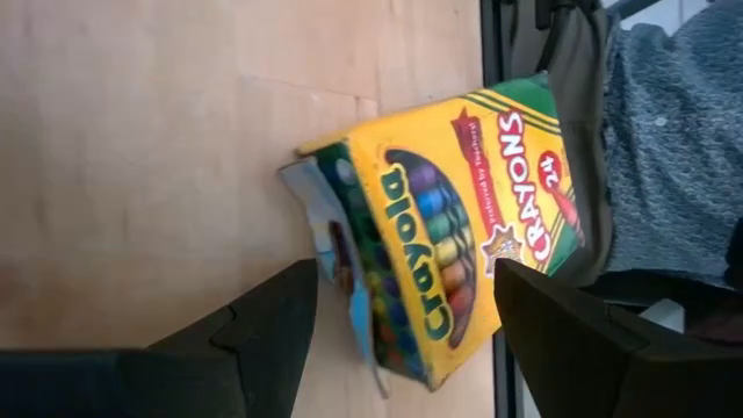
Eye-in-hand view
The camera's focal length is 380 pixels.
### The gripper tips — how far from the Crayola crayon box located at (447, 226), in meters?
0.019 meters

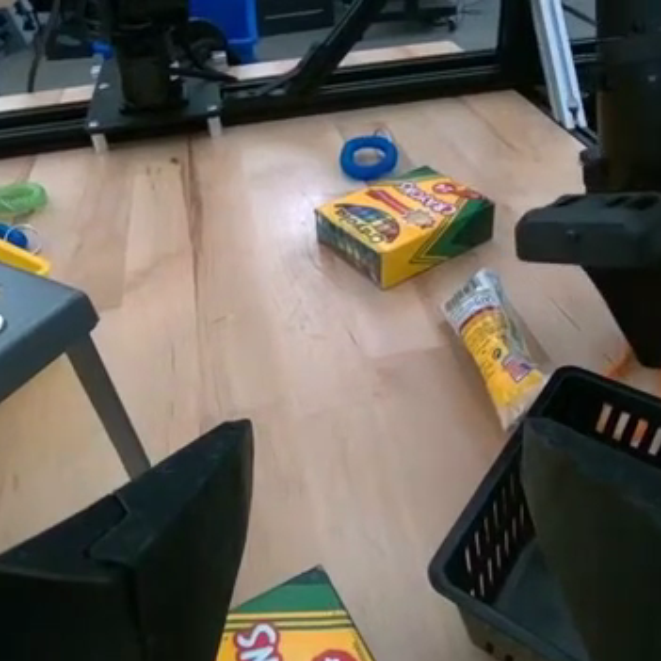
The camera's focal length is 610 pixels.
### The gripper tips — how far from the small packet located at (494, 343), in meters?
0.200 meters

